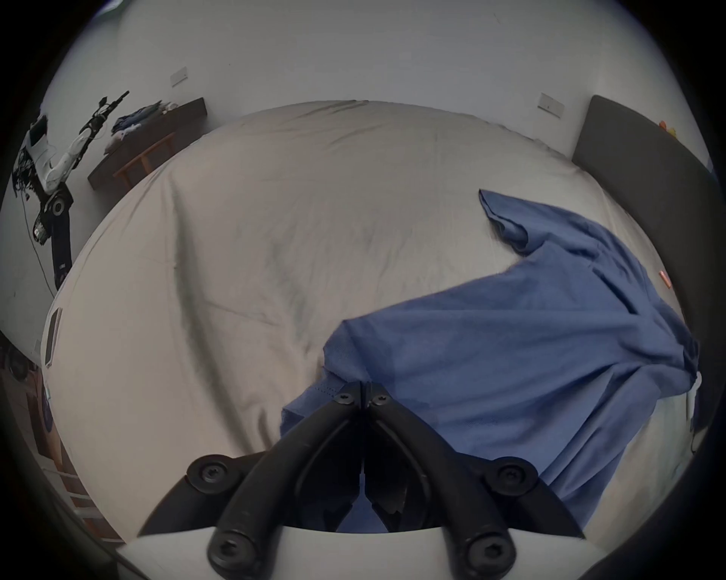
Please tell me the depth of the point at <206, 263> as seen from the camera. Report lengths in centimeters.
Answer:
~18.1 cm.
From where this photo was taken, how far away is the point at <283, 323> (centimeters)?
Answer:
~14.6 cm.
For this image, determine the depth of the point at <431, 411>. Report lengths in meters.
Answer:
~0.115 m.
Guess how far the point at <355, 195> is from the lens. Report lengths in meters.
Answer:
~0.242 m.
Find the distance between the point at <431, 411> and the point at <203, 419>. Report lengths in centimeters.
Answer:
~15.1 cm.
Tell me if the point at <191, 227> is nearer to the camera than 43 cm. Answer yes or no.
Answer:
Yes.
